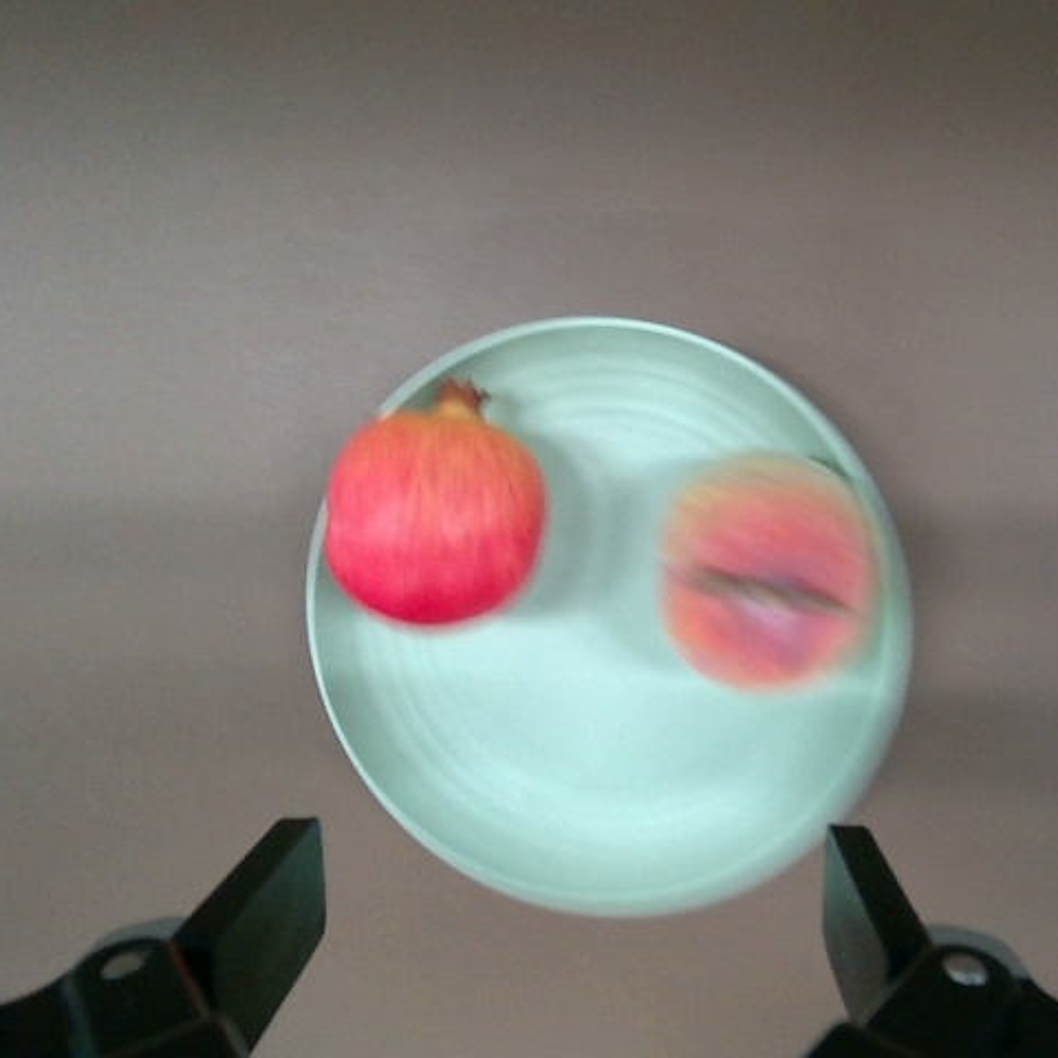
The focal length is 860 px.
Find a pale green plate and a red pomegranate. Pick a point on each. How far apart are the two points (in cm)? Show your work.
Pale green plate: at (589, 774), depth ≈ 35.1 cm
Red pomegranate: at (435, 516), depth ≈ 27.9 cm
Offset across the image ≈ 11.5 cm
Depth offset = 35.1 − 27.9 = 7.2 cm
Distance = √(offset across the image² + depth offset²) = √(11.5² + 7.2²) = 13.6 cm
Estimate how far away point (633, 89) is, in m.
0.321
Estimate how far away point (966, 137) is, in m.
0.308
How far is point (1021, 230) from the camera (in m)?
0.309
